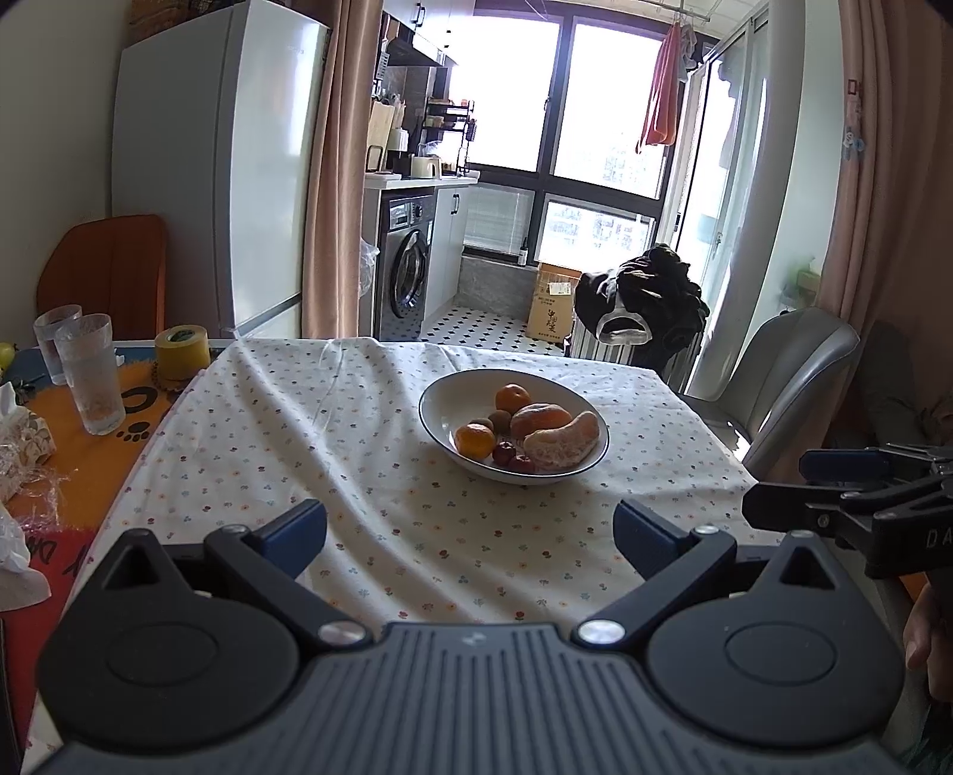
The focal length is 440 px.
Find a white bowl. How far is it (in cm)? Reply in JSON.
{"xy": [461, 396], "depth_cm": 51.7}
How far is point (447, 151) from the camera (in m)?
2.625
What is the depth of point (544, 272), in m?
2.615
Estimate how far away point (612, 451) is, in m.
0.507
